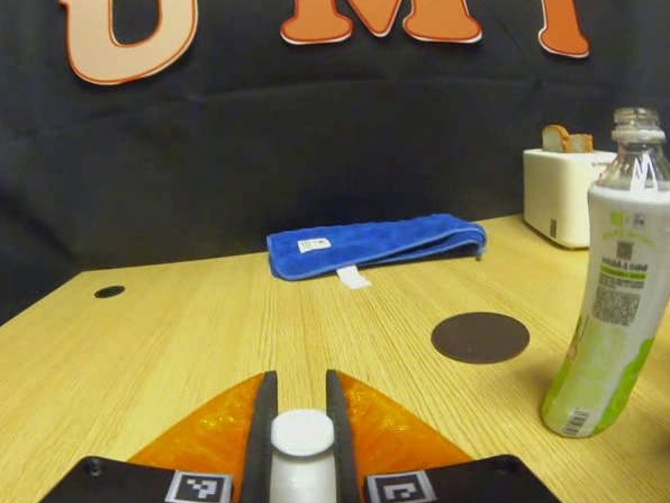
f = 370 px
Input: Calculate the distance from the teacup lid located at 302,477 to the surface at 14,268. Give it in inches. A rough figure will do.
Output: It's about 32 in.
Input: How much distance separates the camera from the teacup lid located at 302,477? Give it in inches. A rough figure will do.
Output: Looks like 3 in.
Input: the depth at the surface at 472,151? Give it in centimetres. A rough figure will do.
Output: Its depth is about 58 cm.
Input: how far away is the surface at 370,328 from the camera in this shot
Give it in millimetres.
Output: It's 384 mm away.
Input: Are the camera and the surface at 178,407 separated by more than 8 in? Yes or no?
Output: Yes.
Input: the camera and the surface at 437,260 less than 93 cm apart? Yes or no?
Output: Yes.
